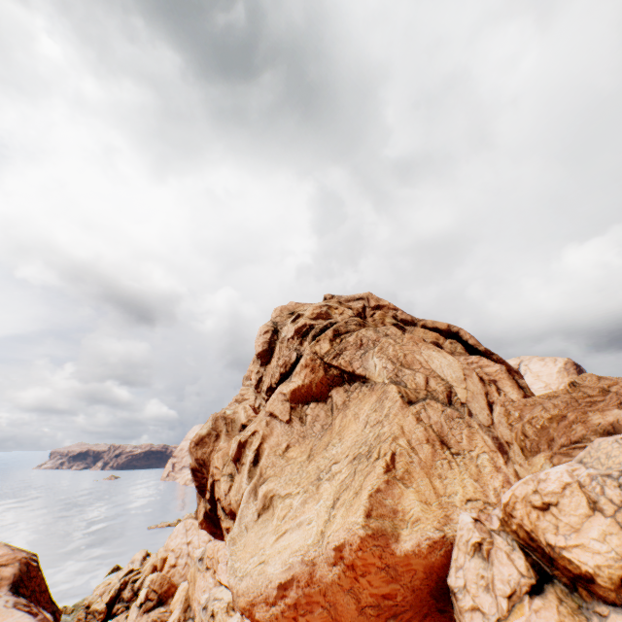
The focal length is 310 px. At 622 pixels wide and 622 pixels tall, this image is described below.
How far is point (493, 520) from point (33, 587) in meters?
30.3

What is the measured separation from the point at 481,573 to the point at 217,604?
25660 millimetres

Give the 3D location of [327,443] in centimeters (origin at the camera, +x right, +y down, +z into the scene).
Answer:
(109, 904, 2120)

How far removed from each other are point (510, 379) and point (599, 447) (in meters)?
14.0

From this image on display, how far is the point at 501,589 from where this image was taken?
1256 centimetres

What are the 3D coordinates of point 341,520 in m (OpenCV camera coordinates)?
(1.53, 10.49, 15.58)

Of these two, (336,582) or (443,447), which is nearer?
(336,582)

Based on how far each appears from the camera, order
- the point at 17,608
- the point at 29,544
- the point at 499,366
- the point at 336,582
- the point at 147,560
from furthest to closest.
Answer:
the point at 29,544, the point at 147,560, the point at 499,366, the point at 17,608, the point at 336,582

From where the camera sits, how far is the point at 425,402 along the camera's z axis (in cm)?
2173

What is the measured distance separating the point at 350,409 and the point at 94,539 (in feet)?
284

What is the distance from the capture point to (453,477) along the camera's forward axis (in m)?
17.7

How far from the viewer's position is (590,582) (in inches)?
434

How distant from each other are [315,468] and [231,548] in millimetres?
6075

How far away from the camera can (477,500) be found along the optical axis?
16.8m

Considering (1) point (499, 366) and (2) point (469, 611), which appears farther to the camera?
(1) point (499, 366)

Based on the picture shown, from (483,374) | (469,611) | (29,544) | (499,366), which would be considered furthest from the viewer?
(29,544)

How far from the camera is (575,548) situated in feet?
38.2

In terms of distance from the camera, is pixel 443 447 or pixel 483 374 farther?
pixel 483 374

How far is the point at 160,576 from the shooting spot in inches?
1590

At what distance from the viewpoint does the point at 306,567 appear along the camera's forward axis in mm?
14883

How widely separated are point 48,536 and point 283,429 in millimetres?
92172

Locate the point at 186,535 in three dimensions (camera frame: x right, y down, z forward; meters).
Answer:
(-18.60, 33.50, 46.31)

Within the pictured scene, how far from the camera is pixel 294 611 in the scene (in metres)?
14.3
